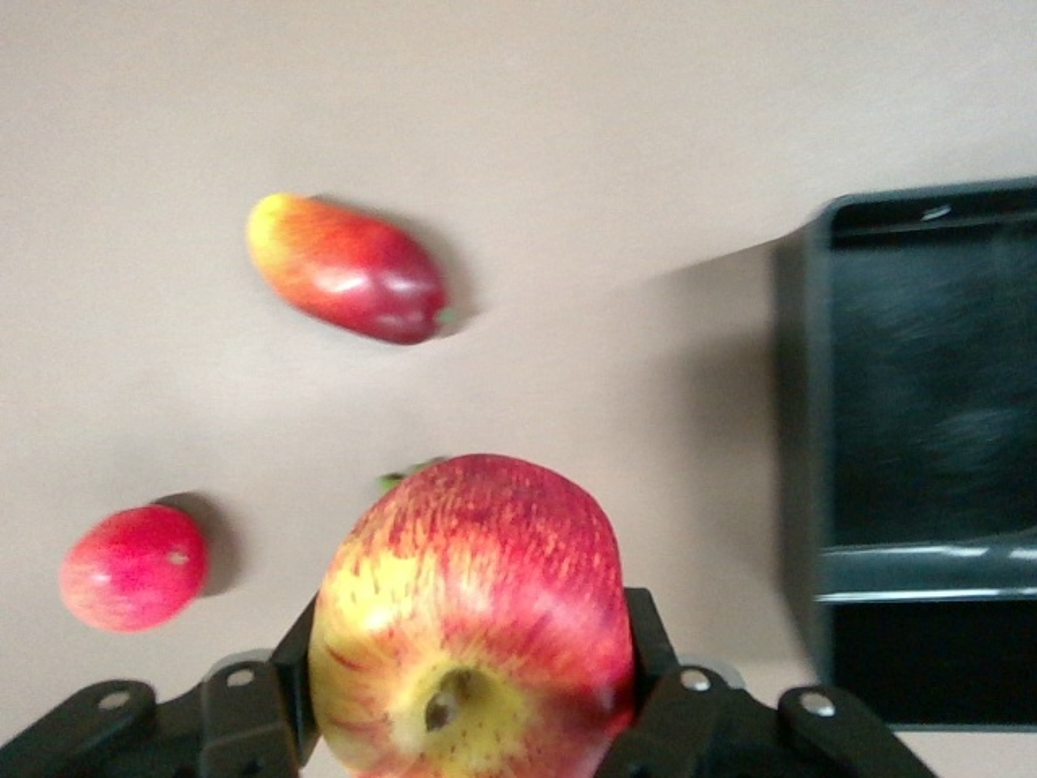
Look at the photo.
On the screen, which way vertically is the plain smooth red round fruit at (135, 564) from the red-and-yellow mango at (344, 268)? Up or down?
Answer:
down
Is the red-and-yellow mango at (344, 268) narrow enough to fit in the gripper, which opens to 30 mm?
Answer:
no
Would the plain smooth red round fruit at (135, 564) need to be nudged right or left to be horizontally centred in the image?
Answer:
right
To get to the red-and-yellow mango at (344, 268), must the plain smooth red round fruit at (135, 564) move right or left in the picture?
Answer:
right
